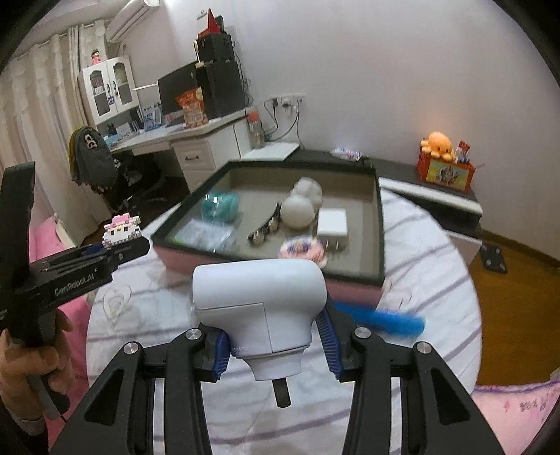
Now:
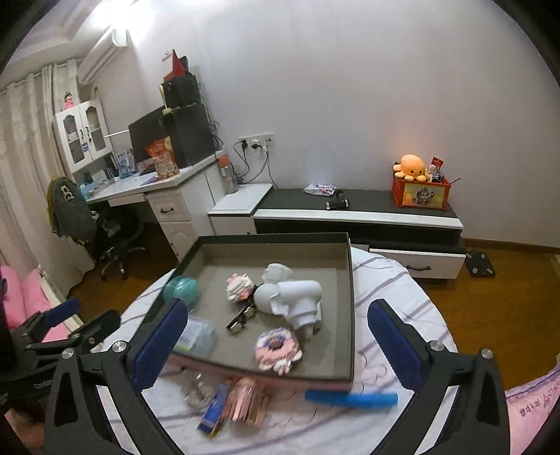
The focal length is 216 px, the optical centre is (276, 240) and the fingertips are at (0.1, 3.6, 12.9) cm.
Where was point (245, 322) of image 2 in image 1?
[268, 235]
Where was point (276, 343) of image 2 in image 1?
[301, 247]
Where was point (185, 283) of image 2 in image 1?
[211, 196]
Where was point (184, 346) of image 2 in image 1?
[205, 248]
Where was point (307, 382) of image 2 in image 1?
[332, 282]
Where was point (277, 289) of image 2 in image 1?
[305, 201]
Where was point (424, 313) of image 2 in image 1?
[446, 253]
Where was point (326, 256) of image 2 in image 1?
[354, 188]
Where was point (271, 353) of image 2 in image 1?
[295, 255]
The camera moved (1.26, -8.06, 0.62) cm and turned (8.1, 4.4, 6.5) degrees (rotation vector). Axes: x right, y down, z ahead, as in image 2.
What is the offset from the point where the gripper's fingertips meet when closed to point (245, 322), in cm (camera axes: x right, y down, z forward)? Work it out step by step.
In image 1: (268, 235)
Lens distortion: too large to triangulate
Depth ~ 28.7 cm
Right of the camera ~ -4.3 cm
Down from the camera ~ 11.6 cm
Offset = (right, down, depth) - fingertips = (-4.3, 11.6, 28.7) - (0.1, 3.6, 12.9) = (-4.4, 8.0, 15.8) cm
Is that point where the fingertips would close? no
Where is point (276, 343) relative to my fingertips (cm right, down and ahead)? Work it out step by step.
In image 1: (301, 247)
Lens distortion: too large to triangulate
Depth ~ 23.6 cm
Right of the camera ~ 0.0 cm
Down from the camera ~ 12.2 cm
Offset = (right, down, depth) - fingertips = (0.0, 12.2, 23.6) - (0.1, 3.6, 12.9) = (-0.1, 8.6, 10.7) cm
Is that point where the fingertips would close? no
